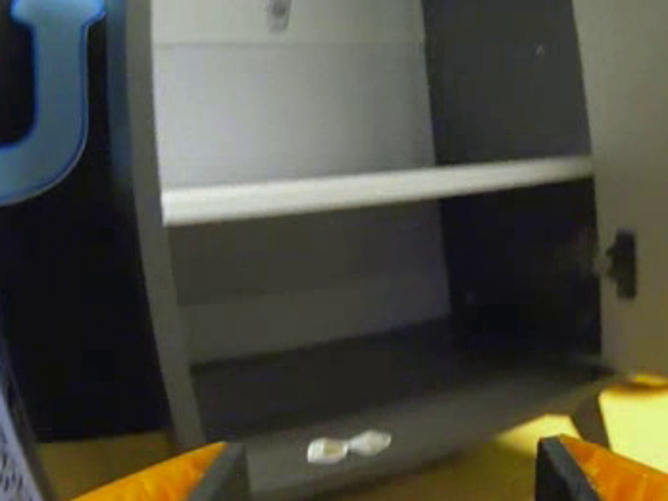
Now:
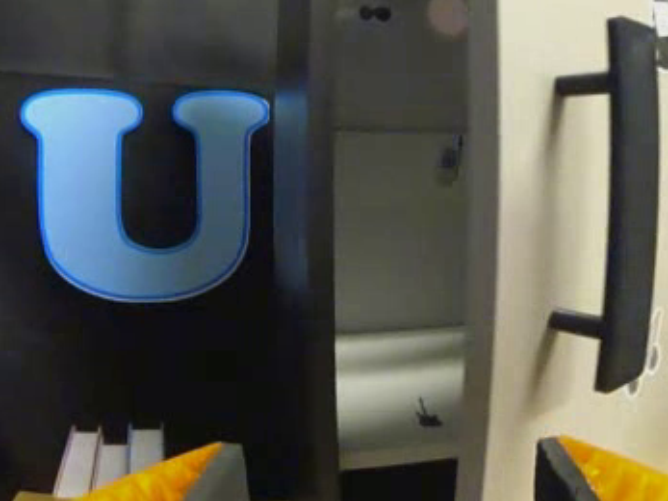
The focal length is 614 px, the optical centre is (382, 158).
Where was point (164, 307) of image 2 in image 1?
[1, 208]
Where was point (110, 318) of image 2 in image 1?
out of view
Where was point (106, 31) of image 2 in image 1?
out of view
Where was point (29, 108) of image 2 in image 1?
out of view
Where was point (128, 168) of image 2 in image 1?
out of view
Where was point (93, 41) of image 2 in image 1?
out of view
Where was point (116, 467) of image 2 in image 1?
out of view
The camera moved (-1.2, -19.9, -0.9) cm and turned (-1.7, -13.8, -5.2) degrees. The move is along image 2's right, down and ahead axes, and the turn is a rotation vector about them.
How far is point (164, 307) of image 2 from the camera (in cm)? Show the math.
In image 1: (1, 208)
Lens distortion: too large to triangulate
Depth ≈ 72.9 cm
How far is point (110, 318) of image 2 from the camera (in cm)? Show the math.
In image 1: out of view, so can't triangulate
Depth ≈ 70.7 cm
